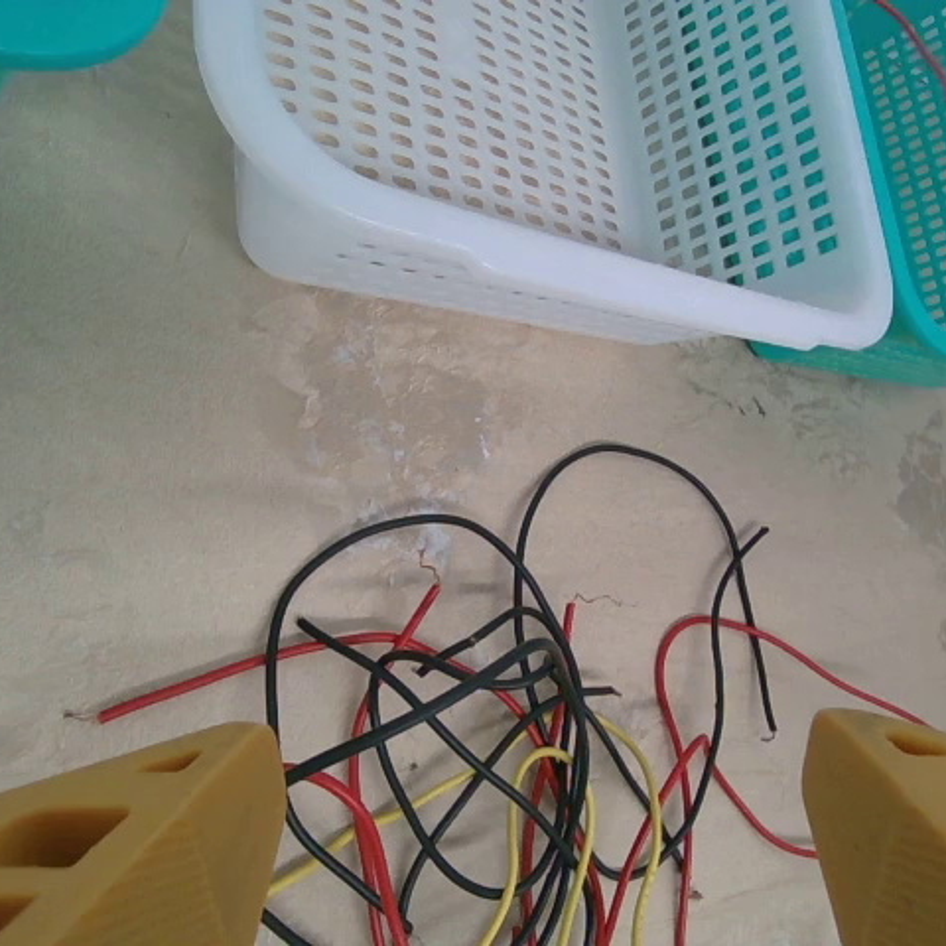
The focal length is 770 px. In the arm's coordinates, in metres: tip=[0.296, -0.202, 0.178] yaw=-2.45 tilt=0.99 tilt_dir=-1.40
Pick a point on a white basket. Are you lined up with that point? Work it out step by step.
White basket: pixel (619, 168)
Spot straight below the gripper: (191, 747)
Error right in the picture ≈ 0.157 m
Error up in the picture ≈ 0.273 m
Picture right, in the arm's axes = (cos(yaw), sin(yaw)) = (cos(-2.45), sin(-2.45)) = (-0.770, -0.638)
Picture up, in the arm's axes = (-sin(yaw), cos(yaw)) = (0.638, -0.770)
Move = error right × picture right + error up × picture up = 0.157 × (-0.770, -0.638) + 0.273 × (0.638, -0.770) = (0.053, -0.310) m
Goal = tip + move = (0.296, -0.202) + (0.053, -0.310) = (0.349, -0.512) m
Distance to move = √(0.053² + (-0.310)²) = 0.314 m
Lined up (within 0.02 m)? 0.314 ≥ 0.02, so no
